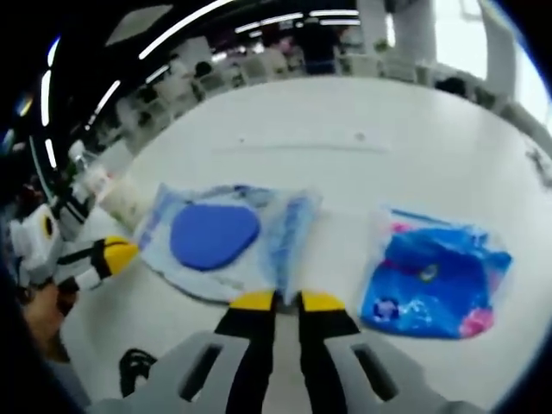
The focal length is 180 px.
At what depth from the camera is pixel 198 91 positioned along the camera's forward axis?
2.384 meters

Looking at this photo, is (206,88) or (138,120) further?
(138,120)

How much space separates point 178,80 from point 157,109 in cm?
58.8

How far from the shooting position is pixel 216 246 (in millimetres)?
156

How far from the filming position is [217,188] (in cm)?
21.9

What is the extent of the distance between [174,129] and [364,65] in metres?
2.668

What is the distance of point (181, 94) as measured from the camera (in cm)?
226.1

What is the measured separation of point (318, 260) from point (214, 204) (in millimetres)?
129

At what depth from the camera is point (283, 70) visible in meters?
1.861

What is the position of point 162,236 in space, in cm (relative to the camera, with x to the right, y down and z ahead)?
(-14.6, 3.2, 18.5)

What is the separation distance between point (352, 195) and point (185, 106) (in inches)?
129.64

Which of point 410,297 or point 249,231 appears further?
point 249,231

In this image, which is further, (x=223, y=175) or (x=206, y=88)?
(x=206, y=88)

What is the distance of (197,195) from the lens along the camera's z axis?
0.219m

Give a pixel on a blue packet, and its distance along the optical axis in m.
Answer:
[432, 279], 0.094 m

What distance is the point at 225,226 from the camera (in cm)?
16.9

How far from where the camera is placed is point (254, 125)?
347 millimetres

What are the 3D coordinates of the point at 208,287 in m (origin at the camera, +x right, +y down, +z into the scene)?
(-0.062, 0.063, 0.132)
